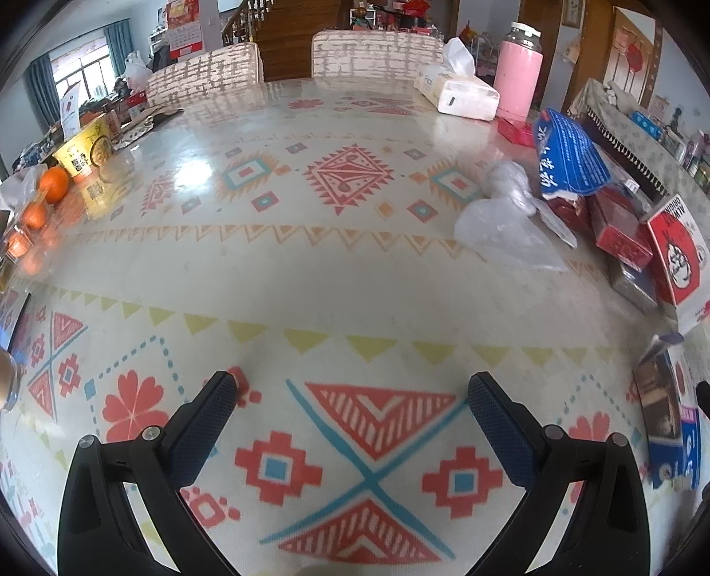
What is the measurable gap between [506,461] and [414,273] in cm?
10.8

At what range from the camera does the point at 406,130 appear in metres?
0.27

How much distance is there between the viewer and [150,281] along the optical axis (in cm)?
14.8

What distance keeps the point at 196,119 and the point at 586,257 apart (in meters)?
0.57

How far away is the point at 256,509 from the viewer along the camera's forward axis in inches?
3.25

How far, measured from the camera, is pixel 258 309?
0.451ft

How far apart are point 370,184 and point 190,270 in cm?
14.4

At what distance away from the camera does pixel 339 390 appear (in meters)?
0.12

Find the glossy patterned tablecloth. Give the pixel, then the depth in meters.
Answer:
(355, 284), 0.146 meters

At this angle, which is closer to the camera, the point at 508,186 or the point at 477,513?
the point at 477,513

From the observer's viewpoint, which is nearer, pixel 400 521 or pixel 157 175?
pixel 400 521

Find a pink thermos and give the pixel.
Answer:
[517, 71]

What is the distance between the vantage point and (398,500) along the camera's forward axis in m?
0.09

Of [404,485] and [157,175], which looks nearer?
[404,485]

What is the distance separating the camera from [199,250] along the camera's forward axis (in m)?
0.16

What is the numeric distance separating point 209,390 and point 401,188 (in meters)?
0.18

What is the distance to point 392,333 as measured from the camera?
13.0 centimetres

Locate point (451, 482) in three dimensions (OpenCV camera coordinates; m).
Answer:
(0.041, 0.079, 0.090)

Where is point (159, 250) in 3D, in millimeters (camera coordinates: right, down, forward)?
(-144, -33, 164)
